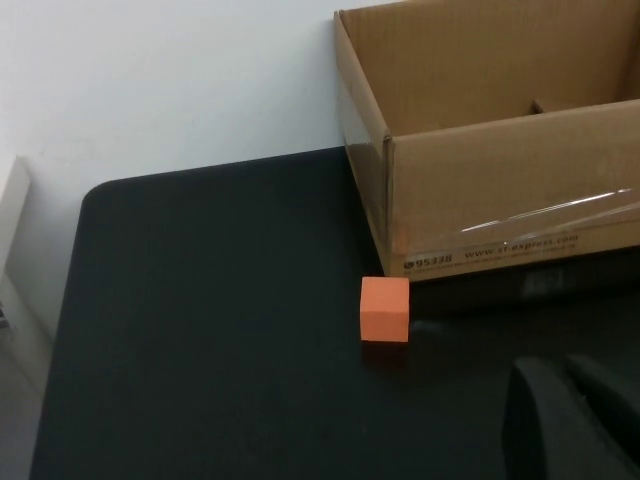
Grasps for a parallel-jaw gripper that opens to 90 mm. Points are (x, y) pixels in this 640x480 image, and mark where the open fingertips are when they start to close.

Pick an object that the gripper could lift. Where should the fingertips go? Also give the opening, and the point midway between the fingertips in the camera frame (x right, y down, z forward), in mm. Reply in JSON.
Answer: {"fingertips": [[334, 331], [435, 323]], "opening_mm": 79, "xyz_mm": [54, 63, 475]}

